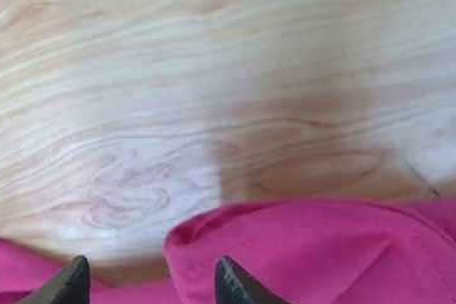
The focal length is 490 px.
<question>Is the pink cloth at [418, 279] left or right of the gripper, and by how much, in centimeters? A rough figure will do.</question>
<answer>9 cm to the right</answer>
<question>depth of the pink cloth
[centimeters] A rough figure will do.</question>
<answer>16 cm</answer>
